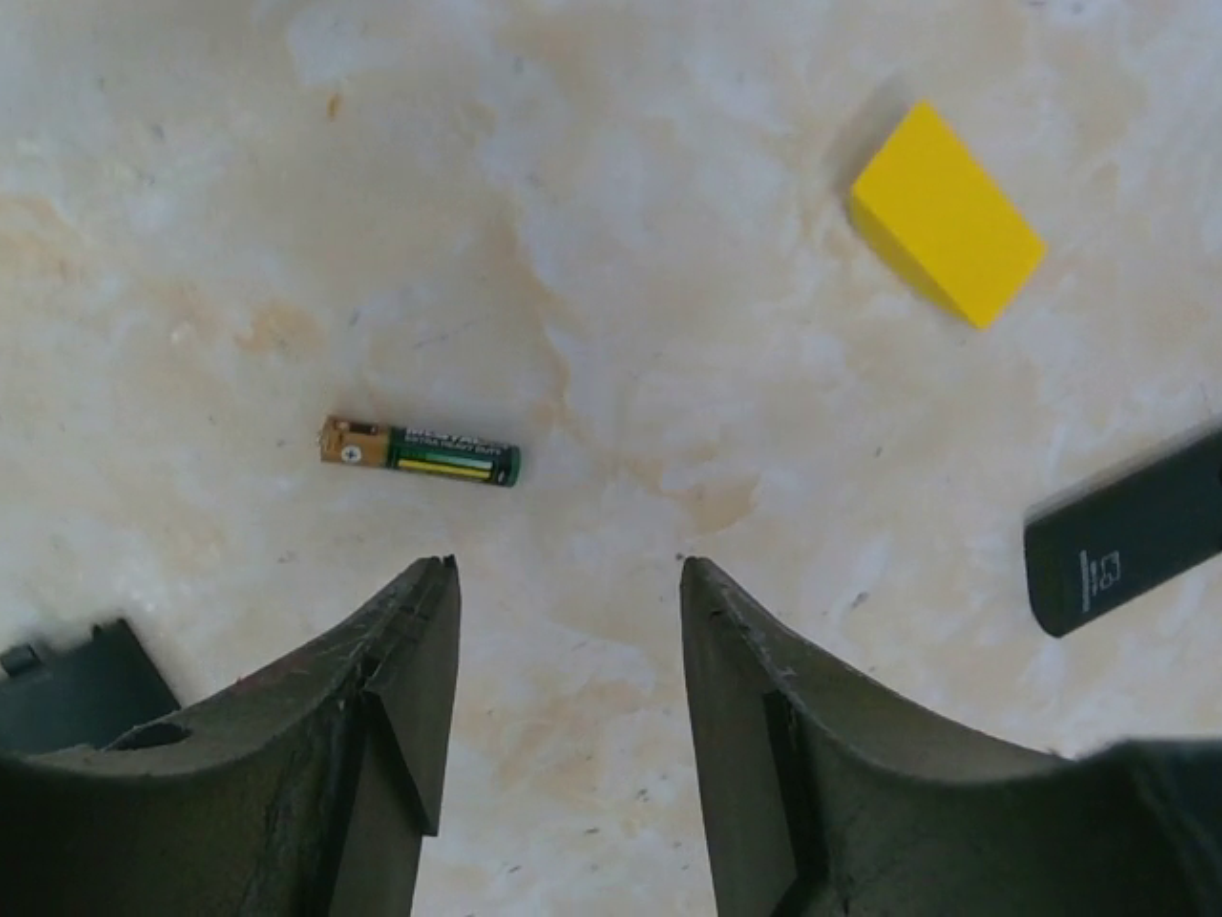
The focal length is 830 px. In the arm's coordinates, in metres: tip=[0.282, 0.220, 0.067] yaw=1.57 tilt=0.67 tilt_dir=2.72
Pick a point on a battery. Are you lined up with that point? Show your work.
Battery: at (358, 444)
Going straight down, the gripper lands at: (502, 499)
Gap right in the picture: about -0.032 m
Gap up in the picture: about 0.017 m
Picture right, in the arm's axes = (cos(yaw), sin(yaw)) = (cos(1.57), sin(1.57)) = (0.001, 1.000)
Picture up, in the arm's axes = (-sin(yaw), cos(yaw)) = (-1.000, 0.001)
Move = gap right * picture right + gap up * picture up = -0.032 * (0.001, 1.000) + 0.017 * (-1.000, 0.001) = (-0.017, -0.032) m
Target = tip + move = (0.282, 0.220) + (-0.017, -0.032) = (0.265, 0.188) m
Length of the move = sqrt((-0.017)^2 + (-0.032)^2) = 0.036 m
Lined up (within 0.02 m)? 0.036 >= 0.02, so no
